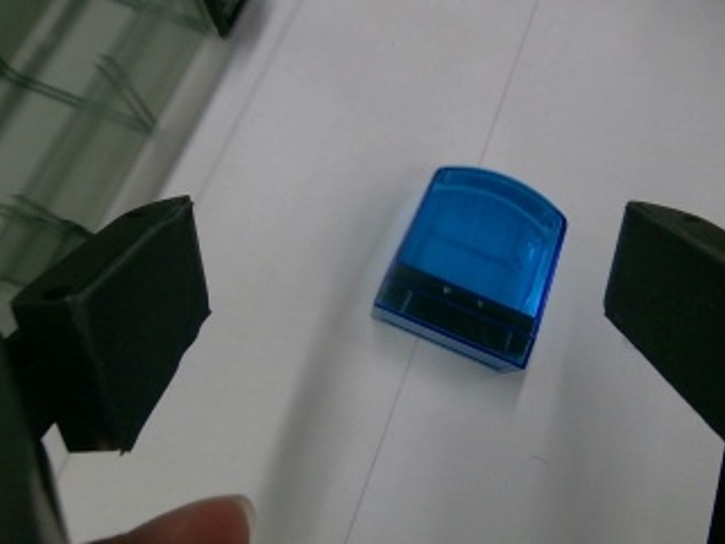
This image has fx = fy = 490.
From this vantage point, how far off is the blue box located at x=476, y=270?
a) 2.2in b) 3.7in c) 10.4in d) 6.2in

d

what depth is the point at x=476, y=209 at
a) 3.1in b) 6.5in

b

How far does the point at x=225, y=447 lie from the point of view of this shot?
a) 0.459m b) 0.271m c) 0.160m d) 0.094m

c

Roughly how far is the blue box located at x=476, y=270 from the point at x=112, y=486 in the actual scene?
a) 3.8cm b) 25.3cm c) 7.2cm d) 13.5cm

d

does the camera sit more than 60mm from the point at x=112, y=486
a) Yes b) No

a

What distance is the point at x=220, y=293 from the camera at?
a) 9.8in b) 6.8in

b

